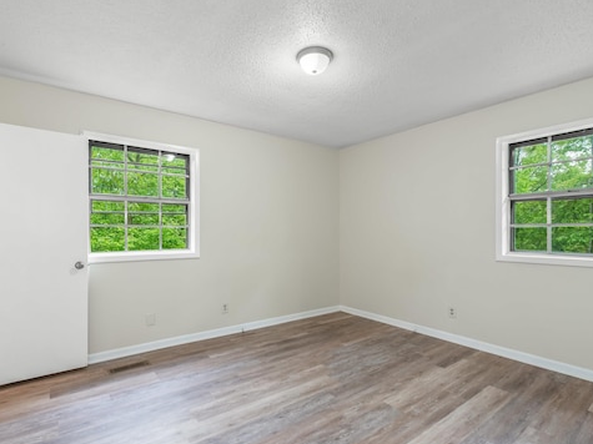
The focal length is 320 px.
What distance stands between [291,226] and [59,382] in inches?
122

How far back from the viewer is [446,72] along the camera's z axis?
2.79 metres

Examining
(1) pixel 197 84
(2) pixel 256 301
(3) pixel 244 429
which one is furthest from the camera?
(2) pixel 256 301

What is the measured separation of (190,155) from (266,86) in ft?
4.28

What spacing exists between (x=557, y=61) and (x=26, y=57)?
4116mm

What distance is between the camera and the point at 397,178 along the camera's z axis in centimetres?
440

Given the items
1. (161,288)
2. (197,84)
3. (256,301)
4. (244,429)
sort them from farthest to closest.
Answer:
1. (256,301)
2. (161,288)
3. (197,84)
4. (244,429)

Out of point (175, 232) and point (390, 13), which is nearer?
point (390, 13)

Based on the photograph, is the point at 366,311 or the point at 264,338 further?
the point at 366,311

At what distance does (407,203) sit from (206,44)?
10.1 feet

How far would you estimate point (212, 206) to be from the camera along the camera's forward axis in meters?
3.83

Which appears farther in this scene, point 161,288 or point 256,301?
point 256,301

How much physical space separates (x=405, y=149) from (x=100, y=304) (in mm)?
4003

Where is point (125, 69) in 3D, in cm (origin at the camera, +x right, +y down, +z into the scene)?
(-142, -125, 259)

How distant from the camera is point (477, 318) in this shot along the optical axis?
3.58 meters

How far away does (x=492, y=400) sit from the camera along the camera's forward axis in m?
2.46

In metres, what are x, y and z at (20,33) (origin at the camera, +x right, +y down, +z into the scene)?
(-1.88, -1.28, 2.10)

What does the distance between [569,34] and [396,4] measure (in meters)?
1.30

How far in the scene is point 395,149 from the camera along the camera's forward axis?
14.6 ft

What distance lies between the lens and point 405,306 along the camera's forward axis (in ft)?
13.9

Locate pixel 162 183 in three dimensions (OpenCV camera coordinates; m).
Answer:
(-1.53, -0.43, 3.57)

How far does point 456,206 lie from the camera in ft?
12.5

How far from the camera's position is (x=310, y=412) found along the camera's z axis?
222cm
